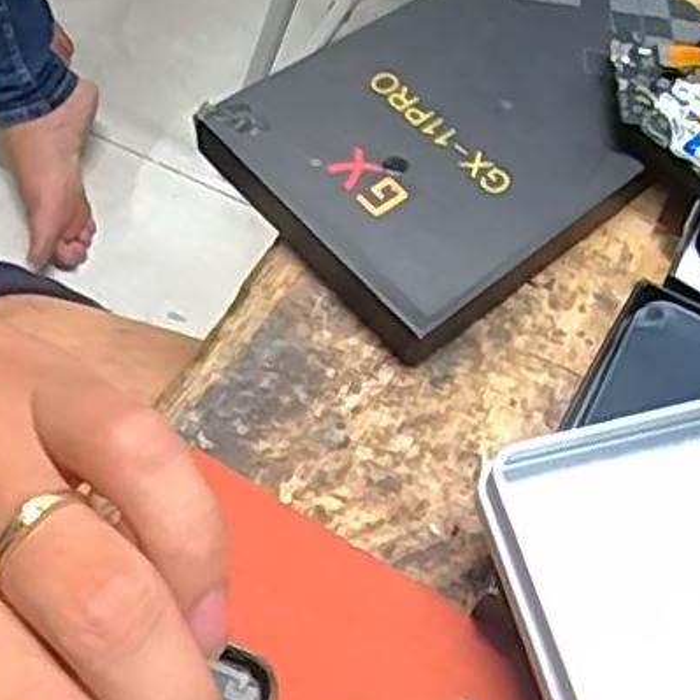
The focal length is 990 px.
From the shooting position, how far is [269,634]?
22.7 centimetres

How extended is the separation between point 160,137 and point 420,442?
989 mm

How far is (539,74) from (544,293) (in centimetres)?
7.3

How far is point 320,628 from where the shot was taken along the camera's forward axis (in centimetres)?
22.8

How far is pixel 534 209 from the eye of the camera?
0.28 meters

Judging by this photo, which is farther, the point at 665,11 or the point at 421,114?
the point at 665,11

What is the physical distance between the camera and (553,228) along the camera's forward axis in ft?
0.90

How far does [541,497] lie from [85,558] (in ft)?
0.36

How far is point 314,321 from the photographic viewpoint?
0.900ft

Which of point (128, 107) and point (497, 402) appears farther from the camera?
point (128, 107)

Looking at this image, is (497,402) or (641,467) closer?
(641,467)

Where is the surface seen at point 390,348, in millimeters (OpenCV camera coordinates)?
(11, -1, 271)

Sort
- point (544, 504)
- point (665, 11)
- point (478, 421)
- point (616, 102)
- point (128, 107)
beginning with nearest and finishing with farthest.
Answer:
point (544, 504)
point (478, 421)
point (616, 102)
point (665, 11)
point (128, 107)

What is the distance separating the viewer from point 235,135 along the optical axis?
0.28 meters

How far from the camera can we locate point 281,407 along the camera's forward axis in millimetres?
261

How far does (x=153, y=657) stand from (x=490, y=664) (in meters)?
0.09

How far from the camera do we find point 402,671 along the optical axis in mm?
226

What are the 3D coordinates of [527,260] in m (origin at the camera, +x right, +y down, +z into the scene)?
(0.050, -0.025, 0.273)

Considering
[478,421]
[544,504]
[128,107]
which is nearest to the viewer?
[544,504]

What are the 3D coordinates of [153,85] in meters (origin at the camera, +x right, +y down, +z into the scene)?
(-0.250, -0.337, 1.247)

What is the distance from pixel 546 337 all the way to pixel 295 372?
0.07 m

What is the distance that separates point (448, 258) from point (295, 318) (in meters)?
0.04

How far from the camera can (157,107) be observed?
1.23 metres
